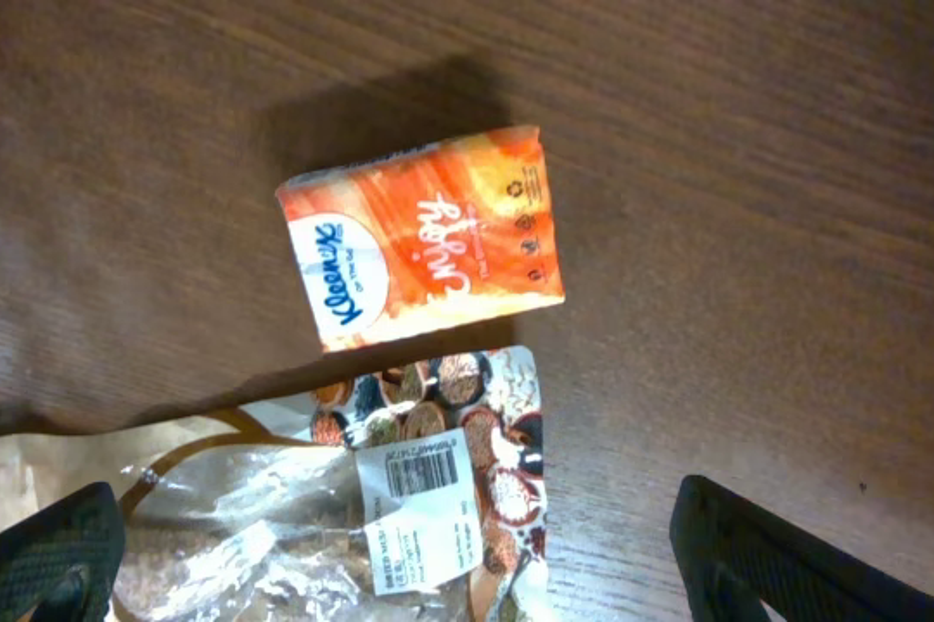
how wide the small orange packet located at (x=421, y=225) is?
About 5.1 cm.
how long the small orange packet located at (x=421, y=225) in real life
About 7.3 cm.
